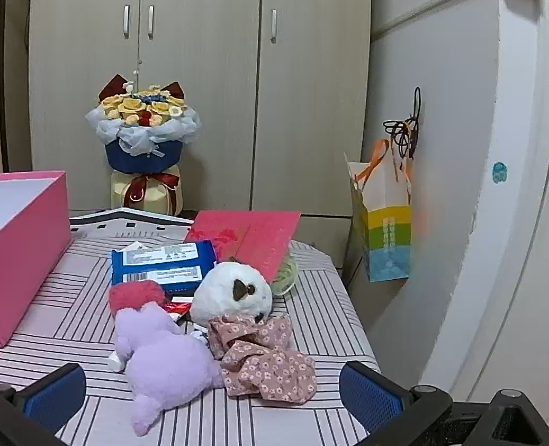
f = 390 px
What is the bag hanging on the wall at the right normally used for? It is normally used for carrying gifts or other items.
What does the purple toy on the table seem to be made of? Soft plush fabric
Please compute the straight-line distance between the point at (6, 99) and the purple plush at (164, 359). 129.9 centimeters
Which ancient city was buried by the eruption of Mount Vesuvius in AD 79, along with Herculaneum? Pompeii
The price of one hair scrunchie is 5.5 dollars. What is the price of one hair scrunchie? 5.5 dollars
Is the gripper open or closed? The gripper is open.
